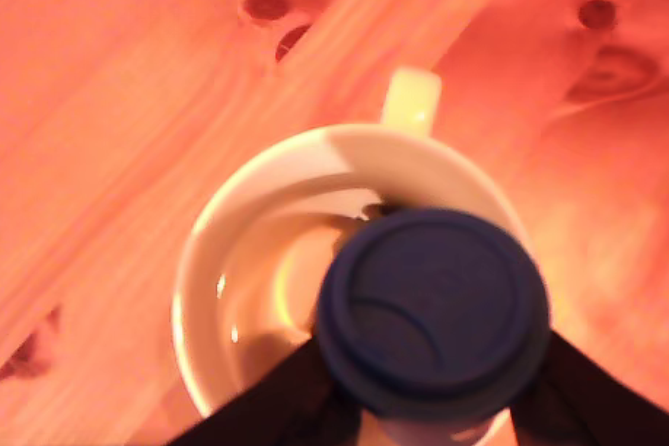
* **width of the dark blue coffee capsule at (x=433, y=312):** 3.5 cm.
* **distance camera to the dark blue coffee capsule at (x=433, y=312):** 9.9 cm.
